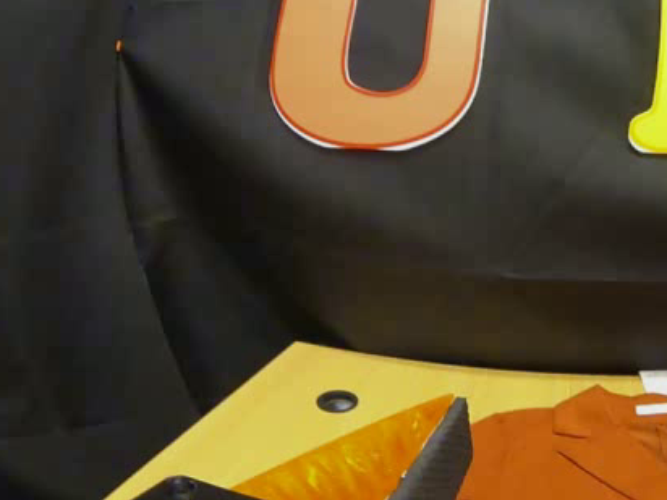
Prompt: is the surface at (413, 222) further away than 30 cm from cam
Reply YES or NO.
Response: YES

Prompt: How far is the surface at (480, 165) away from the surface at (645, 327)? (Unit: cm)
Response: 30.6 cm

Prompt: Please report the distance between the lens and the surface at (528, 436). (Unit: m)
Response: 0.500 m

